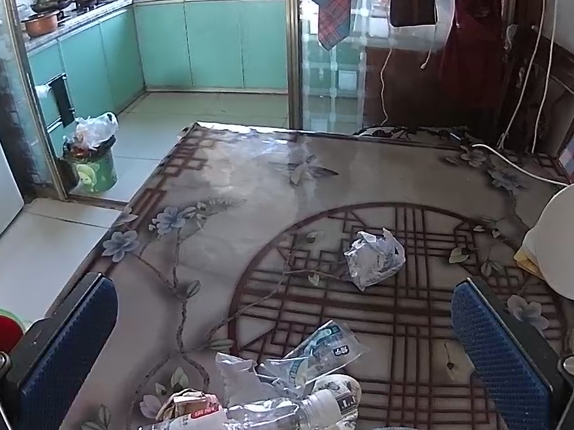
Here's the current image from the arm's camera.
> Suppose a robot drags the collected trash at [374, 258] a little to the left. Relative to the image, is that toward the centre or away from the centre?
toward the centre
> Should someone behind the camera, looking the same way, grab the collected trash with their left or right hand to avoid reaching across their body?
right
